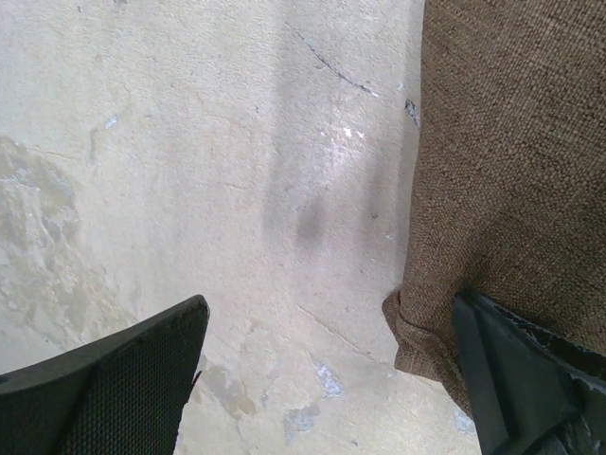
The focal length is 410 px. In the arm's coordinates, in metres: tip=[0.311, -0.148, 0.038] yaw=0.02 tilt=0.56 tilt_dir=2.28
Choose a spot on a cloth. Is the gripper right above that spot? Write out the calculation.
Cloth: pixel (580, 209)
Where the gripper would land: (362, 267)
Error right in the picture ≈ 0.073 m
Error up in the picture ≈ 0.042 m
Picture right, in the arm's axes = (cos(yaw), sin(yaw)) = (cos(0.02), sin(0.02)) = (1.000, 0.020)
Picture up, in the arm's axes = (-sin(yaw), cos(yaw)) = (-0.020, 1.000)
Move = error right × picture right + error up × picture up = 0.073 × (1.000, 0.020) + 0.042 × (-0.020, 1.000) = (0.072, 0.043) m
Target = tip + move = (0.311, -0.148) + (0.072, 0.043) = (0.383, -0.105) m
Length of the move = √(0.072² + 0.043²) = 0.084 m
Lined up (within 0.02 m)? 0.084 ≥ 0.02, so no
